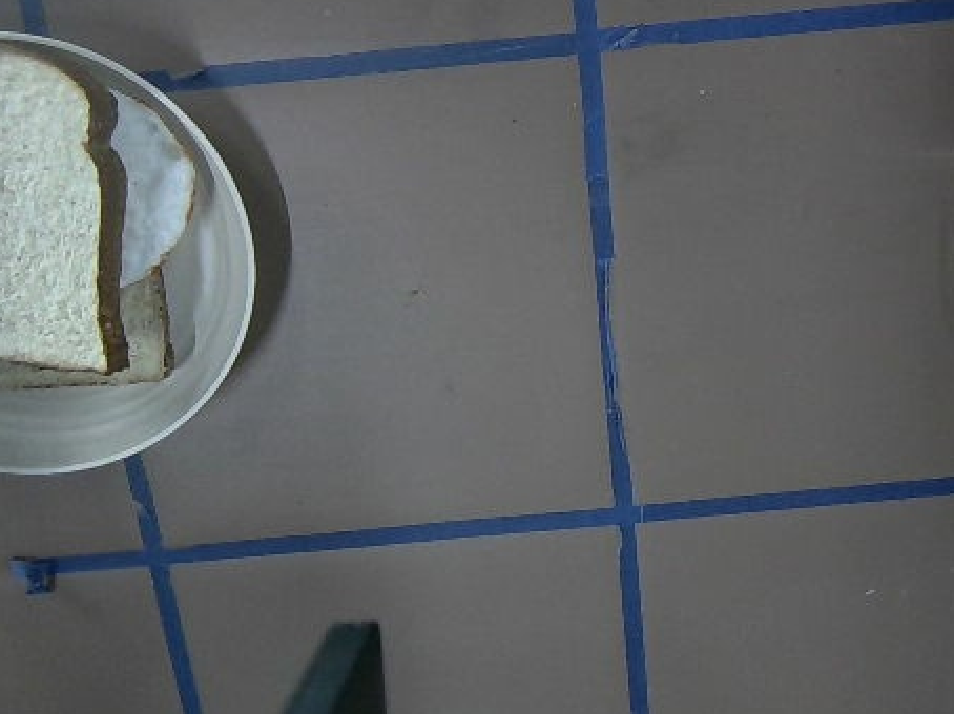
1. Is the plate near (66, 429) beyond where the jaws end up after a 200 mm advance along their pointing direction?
yep
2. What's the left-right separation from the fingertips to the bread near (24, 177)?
The off-center distance of the bread near (24, 177) from the gripper centerline is 257 mm to the left.
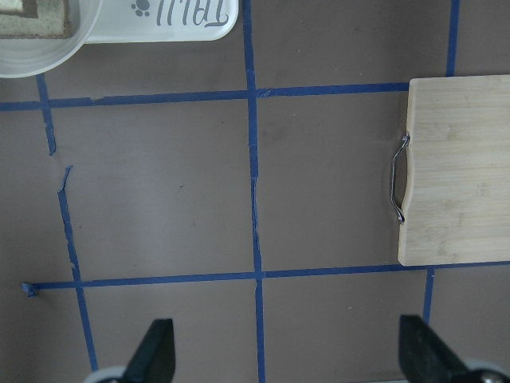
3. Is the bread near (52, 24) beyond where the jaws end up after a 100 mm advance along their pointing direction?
yep
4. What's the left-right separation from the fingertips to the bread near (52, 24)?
The off-center distance of the bread near (52, 24) from the gripper centerline is 209 mm to the left.
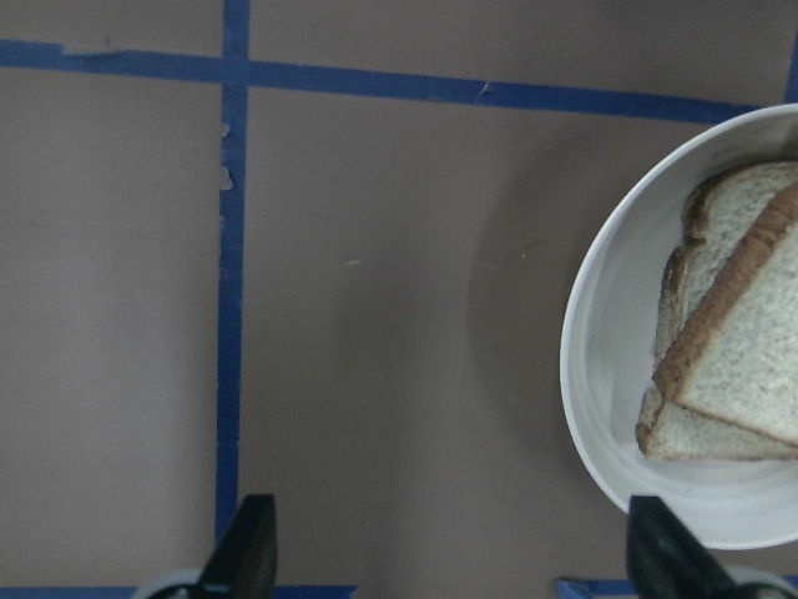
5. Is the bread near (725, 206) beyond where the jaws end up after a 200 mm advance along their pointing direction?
nope
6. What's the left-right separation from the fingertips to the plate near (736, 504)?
The off-center distance of the plate near (736, 504) from the gripper centerline is 150 mm to the right.
